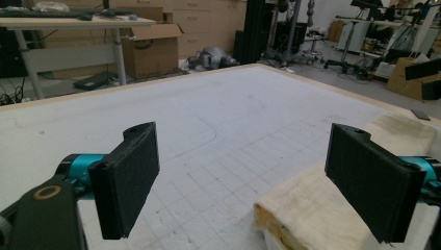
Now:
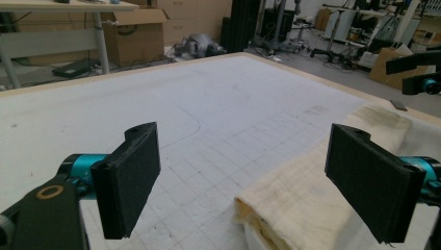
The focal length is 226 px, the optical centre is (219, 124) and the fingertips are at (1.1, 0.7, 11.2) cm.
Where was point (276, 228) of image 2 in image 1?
[297, 235]
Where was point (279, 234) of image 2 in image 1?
[301, 242]
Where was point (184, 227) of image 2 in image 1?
[203, 233]
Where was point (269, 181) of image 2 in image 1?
[288, 188]
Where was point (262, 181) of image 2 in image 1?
[281, 188]
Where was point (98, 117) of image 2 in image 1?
[118, 124]
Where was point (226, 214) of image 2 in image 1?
[244, 220]
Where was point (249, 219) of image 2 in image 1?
[268, 226]
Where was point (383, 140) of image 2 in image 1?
[405, 149]
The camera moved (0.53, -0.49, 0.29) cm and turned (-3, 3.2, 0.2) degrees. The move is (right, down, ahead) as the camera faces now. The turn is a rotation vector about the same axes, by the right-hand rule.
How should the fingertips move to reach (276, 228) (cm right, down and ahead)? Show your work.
Match in image 1: (297, 235)
Lens distortion: small
Corrected for the turn = (297, 235) rotated by (3, -3.2, -0.2) degrees = (282, 219)
Disparity in y = 219 - 228 = -9 px, too small to triangulate
Depth ≈ 15.8 cm
Right of the camera = (x - centre x) · depth / focal length = (276 - 219) · 15.8 / 226 = 4.0 cm
Down from the camera = (y - centre y) · depth / focal length = (228 - 124) · 15.8 / 226 = 7.3 cm
From the fingertips = (right, down, depth) - fingertips = (4.0, 7.3, 15.8) - (1.1, 0.7, 11.2) = (2.9, 6.6, 4.6) cm
Would the fingertips close on that exact spot? no
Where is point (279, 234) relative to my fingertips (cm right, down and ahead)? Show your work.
Match in image 1: (301, 242)
Lens distortion: small
Corrected for the turn = (301, 242) rotated by (3, -3.2, -0.2) degrees = (286, 225)
Disparity in y = 225 - 234 = -9 px, too small to triangulate
Depth ≈ 15.5 cm
Right of the camera ≈ 4.1 cm
Down from the camera ≈ 7.7 cm
From the fingertips = (right, down, depth) - fingertips = (4.1, 7.7, 15.5) - (1.1, 0.7, 11.2) = (3.0, 7.0, 4.3) cm
Would the fingertips close on that exact spot? no
